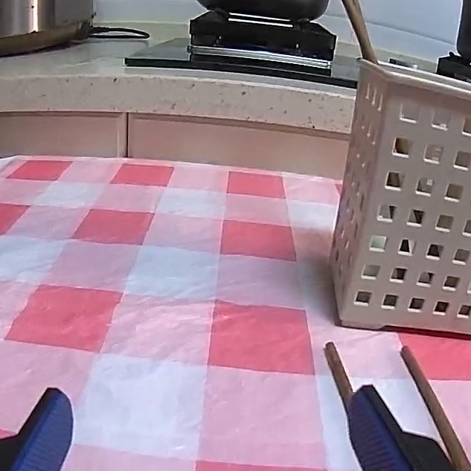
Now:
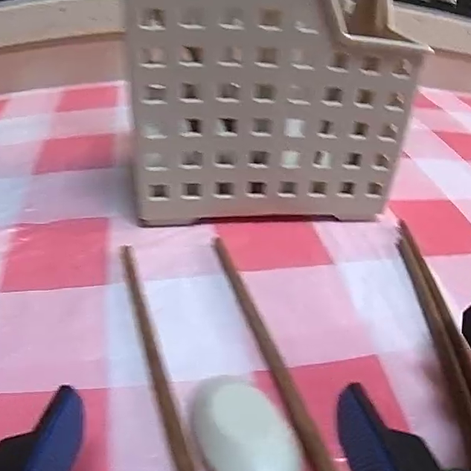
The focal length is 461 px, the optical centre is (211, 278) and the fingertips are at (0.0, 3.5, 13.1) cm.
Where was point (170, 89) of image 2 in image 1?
[400, 212]
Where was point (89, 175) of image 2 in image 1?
[275, 264]
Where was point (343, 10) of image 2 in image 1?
out of view
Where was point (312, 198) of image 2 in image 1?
out of view
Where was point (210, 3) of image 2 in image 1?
[449, 144]
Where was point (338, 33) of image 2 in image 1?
out of view
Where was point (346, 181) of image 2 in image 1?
out of view
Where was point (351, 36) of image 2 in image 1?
out of view
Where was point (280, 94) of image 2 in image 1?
out of view
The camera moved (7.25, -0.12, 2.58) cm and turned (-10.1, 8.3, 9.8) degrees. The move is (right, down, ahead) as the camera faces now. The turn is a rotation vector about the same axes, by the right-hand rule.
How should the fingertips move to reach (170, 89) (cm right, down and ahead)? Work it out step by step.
Match in image 1: (400, 212)
Lens distortion: too large to triangulate
Depth by eye ~ 19.4 cm
Right of the camera ~ -1.9 cm
Down from the camera ~ -8.5 cm
From the fingertips = (right, down, depth) - fingertips = (-1.9, -8.5, 19.4) - (0.0, 3.5, 13.1) = (-1.9, -12.0, 6.3) cm
Would the fingertips close on that exact spot? no
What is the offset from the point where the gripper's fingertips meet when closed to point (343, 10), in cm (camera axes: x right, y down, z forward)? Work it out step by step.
Match in image 1: out of view, so can't triangulate
Depth by eye ~ 22.7 cm
Right of the camera ~ 7.7 cm
Down from the camera ~ -15.5 cm
From the fingertips = (right, down, depth) - fingertips = (7.7, -15.5, 22.7) - (0.0, 3.5, 13.1) = (7.7, -19.0, 9.6) cm
Would the fingertips close on that exact spot? no
